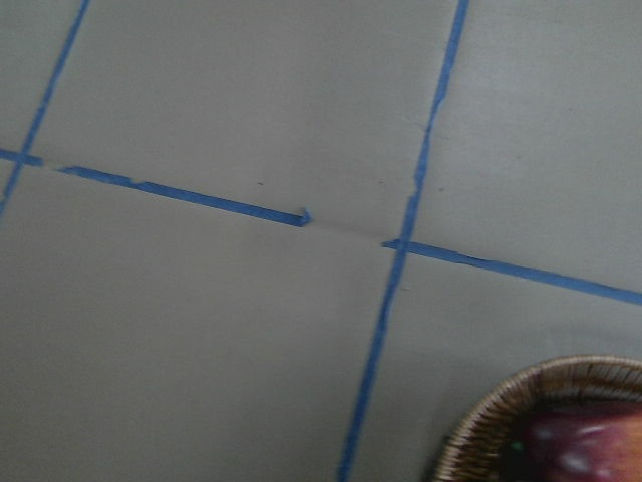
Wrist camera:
Query: Are the camera and the spot at [371, 237] separated by more than 0.8m?
Result: No.
Query: the camera and the spot at [200, 284] less than 0.2m apart?
Result: No.
Query: Measure the spot at [287, 132] to the spot at [364, 407], straight line. Answer in m. Leave out the unit.
Result: 0.259
Query: Along the viewing direction, how far away is the spot at [287, 132] (m)? Leave out the unit.
Result: 0.445
Query: how about the spot at [364, 407], is it farther than 0.2m from the camera
Result: Yes.
Query: What depth would a depth sensor at the camera report for the spot at [472, 432] (m)? Leave out the unit.
Result: 0.335
